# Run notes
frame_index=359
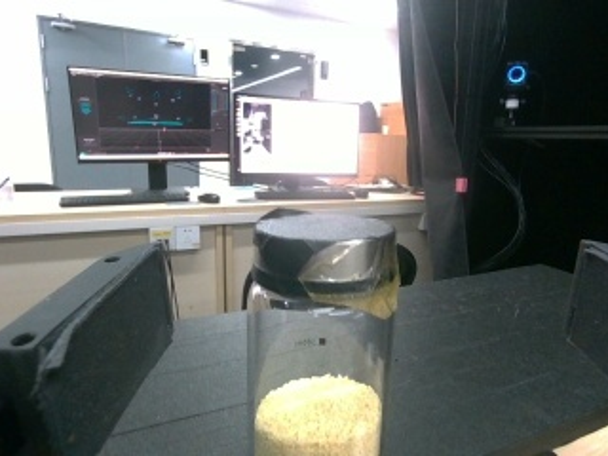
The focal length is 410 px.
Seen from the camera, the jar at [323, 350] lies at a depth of 142 mm.
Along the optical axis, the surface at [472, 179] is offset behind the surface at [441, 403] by 1254 mm.
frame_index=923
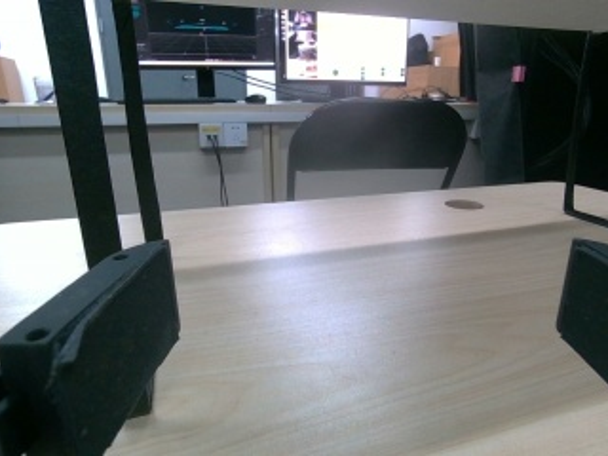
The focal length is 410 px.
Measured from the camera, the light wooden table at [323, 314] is 270 mm away.
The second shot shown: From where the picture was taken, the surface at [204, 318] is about 269 mm away.
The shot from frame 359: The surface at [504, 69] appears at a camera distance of 1393 mm.
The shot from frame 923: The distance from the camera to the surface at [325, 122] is 910 mm.
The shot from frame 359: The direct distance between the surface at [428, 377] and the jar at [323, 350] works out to 134 mm.
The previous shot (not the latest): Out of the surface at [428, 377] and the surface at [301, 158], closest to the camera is the surface at [428, 377].
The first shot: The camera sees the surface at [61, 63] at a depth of 3836 mm.
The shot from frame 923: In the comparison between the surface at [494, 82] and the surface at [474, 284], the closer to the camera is the surface at [474, 284].
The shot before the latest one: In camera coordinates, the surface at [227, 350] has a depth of 279 mm.
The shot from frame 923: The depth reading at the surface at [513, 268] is 330 mm.
